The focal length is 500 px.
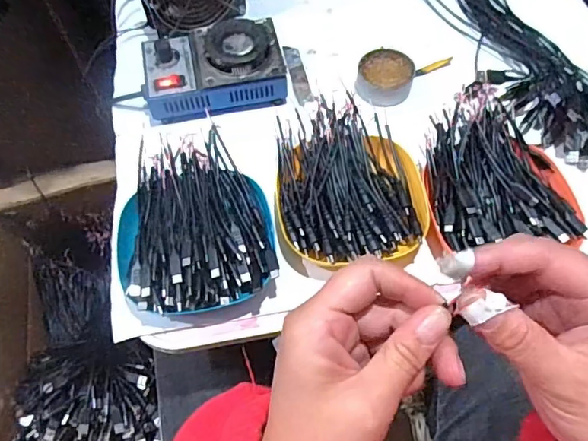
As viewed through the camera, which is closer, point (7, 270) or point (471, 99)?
point (471, 99)

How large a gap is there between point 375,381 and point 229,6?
529mm

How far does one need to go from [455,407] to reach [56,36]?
2.691 ft

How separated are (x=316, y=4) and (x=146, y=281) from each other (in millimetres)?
430

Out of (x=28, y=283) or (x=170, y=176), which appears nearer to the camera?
(x=170, y=176)

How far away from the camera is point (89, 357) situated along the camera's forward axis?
70.7cm

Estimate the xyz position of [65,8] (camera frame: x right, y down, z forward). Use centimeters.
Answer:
(-37.9, -35.1, 83.9)

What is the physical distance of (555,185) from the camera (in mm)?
477

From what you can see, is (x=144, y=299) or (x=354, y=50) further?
(x=354, y=50)

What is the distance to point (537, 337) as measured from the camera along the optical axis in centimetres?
22.1

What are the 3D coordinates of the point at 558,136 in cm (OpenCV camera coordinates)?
(27.7, -8.8, 52.0)

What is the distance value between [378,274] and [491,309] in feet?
0.17

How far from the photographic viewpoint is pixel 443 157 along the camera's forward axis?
0.48 meters

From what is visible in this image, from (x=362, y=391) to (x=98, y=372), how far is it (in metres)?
0.58

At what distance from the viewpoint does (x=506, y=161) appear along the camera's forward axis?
477 mm

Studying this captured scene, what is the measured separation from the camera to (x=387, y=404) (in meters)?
0.22

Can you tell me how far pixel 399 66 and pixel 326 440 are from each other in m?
0.46

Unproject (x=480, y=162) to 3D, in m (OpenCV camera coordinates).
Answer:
(0.177, -0.055, 0.474)

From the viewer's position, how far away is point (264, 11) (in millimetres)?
633

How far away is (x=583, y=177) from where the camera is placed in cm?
51.0

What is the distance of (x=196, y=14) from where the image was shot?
604 millimetres

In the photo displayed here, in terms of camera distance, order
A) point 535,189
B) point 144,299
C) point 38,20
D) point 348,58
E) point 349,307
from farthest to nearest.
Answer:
point 38,20 > point 348,58 > point 535,189 > point 144,299 > point 349,307

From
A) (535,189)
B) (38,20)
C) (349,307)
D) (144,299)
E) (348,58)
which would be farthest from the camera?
(38,20)
